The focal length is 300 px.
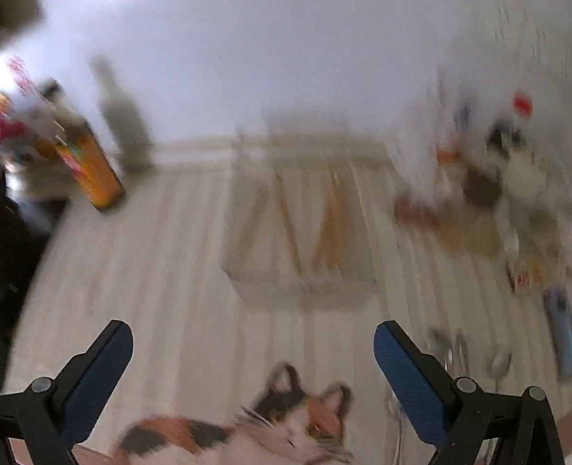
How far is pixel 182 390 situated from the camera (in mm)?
284

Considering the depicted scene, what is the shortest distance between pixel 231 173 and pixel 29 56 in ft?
1.403

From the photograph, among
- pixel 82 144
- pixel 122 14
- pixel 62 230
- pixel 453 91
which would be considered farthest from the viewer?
pixel 62 230

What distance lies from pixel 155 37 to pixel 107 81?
0.113 meters

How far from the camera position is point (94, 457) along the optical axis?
216 mm

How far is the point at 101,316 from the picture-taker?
33.1cm

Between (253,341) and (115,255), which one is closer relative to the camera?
(253,341)

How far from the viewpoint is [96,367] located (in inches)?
2.70

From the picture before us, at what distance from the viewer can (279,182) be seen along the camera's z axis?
0.476 m

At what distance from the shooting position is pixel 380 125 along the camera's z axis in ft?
1.442

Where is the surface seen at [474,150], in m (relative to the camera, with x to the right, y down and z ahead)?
(0.360, -0.153, 0.459)

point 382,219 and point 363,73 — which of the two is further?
point 382,219

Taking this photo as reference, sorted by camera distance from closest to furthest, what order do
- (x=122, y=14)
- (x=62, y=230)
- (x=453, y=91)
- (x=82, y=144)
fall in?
(x=122, y=14), (x=82, y=144), (x=453, y=91), (x=62, y=230)

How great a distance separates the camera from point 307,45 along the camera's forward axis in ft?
1.105

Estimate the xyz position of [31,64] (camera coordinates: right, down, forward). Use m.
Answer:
(-0.408, -0.287, 0.288)

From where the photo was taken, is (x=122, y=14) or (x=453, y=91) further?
(x=453, y=91)

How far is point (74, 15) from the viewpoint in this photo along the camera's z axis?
0.813 ft

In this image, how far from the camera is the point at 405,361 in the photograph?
0.085m

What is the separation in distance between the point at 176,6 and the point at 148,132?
22.7cm

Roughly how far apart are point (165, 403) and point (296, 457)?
15.7 centimetres

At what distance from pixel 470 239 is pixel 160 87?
19.93 inches

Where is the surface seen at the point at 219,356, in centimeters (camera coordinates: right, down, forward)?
(-7.4, 14.3, 31.2)

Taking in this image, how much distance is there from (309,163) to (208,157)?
0.171 meters
